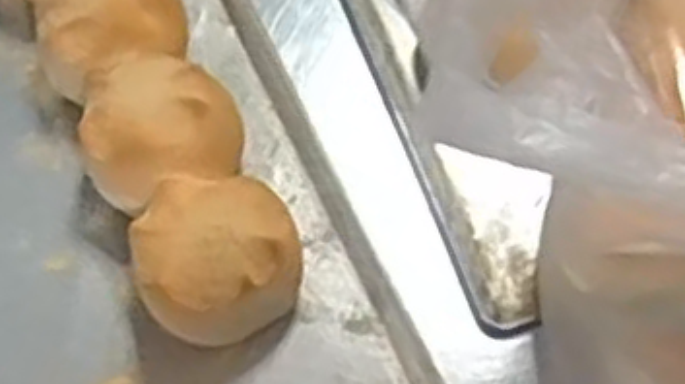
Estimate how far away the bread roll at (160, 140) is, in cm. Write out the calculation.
Edges: (77, 135), (244, 135)
Physical size ~ 8.1 cm
Apparent size = 244 - 77 = 167 px
Focal length ~ 1210 px
Distance from the camera = focal length * physical size / apparent size = 1210 * 8.1 / 167 = 58.7 cm
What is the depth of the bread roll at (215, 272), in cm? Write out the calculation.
Edges: (129, 256), (303, 256)
Physical size ~ 8.1 cm
Apparent size = 303 - 129 = 174 px
Distance from the camera = focal length * physical size / apparent size = 1210 * 8.1 / 174 = 56.3 cm
